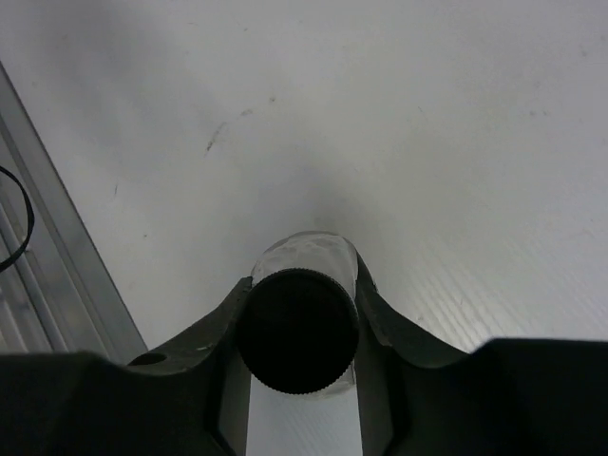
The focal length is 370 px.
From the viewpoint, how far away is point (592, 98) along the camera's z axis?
21.4 cm

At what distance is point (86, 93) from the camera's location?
0.978 ft

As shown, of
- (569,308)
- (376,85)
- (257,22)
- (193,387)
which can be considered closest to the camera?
(193,387)

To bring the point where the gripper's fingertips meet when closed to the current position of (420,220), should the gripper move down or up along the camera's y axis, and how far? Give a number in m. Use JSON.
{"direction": "up", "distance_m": 0.029}

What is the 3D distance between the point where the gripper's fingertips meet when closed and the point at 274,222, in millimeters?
104

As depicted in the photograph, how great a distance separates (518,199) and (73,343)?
1.035 feet

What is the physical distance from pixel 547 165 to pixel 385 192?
0.307 ft

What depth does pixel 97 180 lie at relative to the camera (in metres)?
0.283

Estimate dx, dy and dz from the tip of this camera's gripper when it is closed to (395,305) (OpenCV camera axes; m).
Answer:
(0.054, 0.021, 0.073)

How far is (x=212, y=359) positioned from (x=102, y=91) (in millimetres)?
297

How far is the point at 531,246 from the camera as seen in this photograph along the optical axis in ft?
0.689

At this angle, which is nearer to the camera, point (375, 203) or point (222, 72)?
point (375, 203)

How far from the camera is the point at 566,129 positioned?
215mm

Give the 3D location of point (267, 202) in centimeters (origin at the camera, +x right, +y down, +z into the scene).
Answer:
(-2.7, -1.8, 24.9)

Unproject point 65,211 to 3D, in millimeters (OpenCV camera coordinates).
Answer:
(-189, -15, 287)

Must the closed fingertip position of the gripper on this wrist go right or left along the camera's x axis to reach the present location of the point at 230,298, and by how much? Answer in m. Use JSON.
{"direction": "left", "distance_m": 0.024}

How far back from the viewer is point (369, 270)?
0.748ft

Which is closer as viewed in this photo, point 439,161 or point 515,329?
point 515,329

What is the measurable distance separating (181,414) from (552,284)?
0.214m

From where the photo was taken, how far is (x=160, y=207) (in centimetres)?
26.7

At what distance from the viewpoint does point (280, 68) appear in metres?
0.262

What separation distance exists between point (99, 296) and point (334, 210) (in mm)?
183

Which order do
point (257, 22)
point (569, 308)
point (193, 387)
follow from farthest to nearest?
point (257, 22), point (569, 308), point (193, 387)

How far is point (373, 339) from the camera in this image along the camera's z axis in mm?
87

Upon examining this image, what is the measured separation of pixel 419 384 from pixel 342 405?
18.9 centimetres

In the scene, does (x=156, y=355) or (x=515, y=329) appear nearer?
(x=156, y=355)

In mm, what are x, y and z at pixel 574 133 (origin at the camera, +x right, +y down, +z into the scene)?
(154, -56, 214)
